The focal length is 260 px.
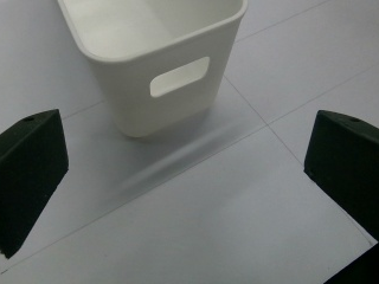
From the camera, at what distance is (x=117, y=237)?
6.75 inches

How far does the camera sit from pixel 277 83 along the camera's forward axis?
24.1 centimetres

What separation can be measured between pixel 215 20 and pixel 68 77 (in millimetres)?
145

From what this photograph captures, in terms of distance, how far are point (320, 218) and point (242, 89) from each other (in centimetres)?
12.1

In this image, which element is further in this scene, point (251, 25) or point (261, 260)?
point (251, 25)

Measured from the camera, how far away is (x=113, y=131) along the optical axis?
20.9 centimetres

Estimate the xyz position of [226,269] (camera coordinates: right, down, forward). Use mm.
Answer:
(24, 82, 167)

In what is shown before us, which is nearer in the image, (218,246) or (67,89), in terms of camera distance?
(218,246)

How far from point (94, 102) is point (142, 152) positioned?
2.65 inches

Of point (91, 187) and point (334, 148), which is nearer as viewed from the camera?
point (334, 148)

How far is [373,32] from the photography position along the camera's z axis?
27.5 cm

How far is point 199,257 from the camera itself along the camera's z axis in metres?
0.169

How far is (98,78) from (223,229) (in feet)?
0.414

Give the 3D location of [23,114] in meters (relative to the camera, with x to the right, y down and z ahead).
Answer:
(-0.145, -0.024, 0.213)

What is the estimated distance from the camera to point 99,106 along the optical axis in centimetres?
22.1

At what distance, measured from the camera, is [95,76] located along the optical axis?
138mm

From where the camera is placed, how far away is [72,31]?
0.128 metres
